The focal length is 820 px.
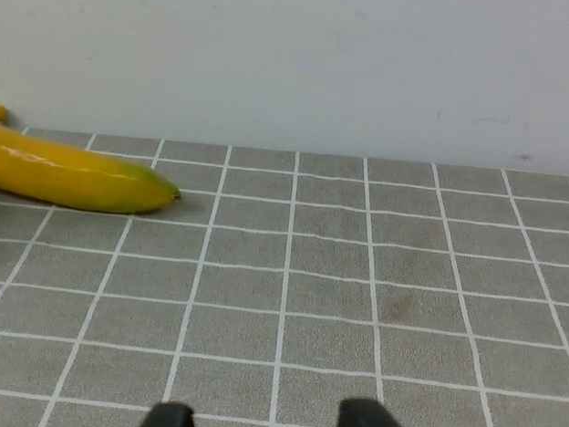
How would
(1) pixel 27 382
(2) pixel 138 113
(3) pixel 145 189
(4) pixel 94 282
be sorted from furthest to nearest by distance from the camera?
(2) pixel 138 113 > (3) pixel 145 189 > (4) pixel 94 282 > (1) pixel 27 382

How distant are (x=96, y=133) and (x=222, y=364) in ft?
0.84

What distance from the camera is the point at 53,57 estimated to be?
527 millimetres

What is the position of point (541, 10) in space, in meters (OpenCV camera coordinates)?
(0.150, -0.119, 0.505)

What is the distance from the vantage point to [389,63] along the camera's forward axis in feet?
1.73

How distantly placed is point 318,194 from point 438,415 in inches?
7.34

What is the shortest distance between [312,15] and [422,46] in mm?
71

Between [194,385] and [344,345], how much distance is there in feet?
0.24

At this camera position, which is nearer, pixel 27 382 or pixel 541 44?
pixel 27 382

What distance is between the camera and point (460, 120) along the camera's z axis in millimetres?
548

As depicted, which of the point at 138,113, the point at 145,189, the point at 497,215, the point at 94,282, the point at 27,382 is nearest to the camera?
the point at 27,382

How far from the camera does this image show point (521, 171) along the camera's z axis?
564 mm

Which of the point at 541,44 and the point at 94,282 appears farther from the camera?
the point at 541,44

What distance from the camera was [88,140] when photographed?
541 millimetres

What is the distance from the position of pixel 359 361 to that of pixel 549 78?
256 millimetres

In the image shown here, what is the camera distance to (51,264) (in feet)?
1.34

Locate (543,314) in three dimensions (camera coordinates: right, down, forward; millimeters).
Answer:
(125, 49, 411)

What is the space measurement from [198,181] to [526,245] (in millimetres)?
191

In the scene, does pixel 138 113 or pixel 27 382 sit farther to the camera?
pixel 138 113

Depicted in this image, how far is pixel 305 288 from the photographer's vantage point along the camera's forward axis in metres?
0.41

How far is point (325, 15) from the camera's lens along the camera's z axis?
509mm

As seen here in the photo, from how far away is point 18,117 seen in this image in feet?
1.81

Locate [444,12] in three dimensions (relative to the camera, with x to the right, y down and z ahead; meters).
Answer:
(0.095, -0.120, 0.507)
